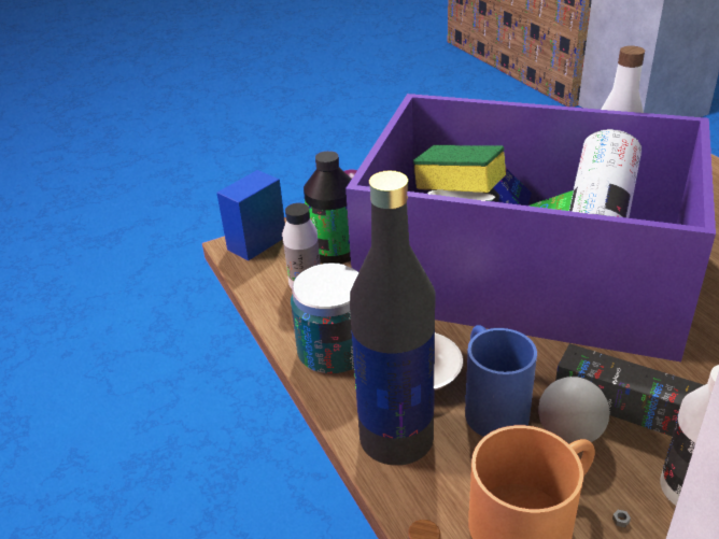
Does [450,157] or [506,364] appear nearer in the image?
[506,364]

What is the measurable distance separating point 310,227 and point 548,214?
0.295 meters

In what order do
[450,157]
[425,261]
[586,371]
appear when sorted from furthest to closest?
1. [450,157]
2. [425,261]
3. [586,371]

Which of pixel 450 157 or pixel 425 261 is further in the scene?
pixel 450 157

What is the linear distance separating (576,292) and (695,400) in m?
0.212

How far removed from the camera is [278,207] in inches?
41.73

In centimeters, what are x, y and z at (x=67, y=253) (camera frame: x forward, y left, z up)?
(232.6, 89.1, 4.9)

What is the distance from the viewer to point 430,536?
66.4 cm

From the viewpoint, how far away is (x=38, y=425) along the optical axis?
1761 mm

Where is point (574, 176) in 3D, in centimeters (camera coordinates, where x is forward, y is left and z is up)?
(104.6, -28.8, 12.4)

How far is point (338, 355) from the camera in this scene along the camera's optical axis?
84.7cm

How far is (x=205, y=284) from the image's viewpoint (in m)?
2.165

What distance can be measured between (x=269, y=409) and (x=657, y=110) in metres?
1.770

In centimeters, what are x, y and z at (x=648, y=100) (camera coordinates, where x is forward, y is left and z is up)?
(264.7, -97.9, 57.3)

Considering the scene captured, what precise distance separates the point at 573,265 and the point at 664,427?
18.6 centimetres

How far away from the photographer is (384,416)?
0.723 m

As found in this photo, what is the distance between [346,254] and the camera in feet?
3.388

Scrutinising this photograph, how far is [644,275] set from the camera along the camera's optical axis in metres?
0.811

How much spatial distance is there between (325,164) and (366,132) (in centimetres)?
194.0

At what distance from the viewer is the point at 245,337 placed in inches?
77.77

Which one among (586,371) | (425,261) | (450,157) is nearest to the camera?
(586,371)

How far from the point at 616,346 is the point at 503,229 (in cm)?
19.2

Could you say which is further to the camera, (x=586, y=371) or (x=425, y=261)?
(x=425, y=261)
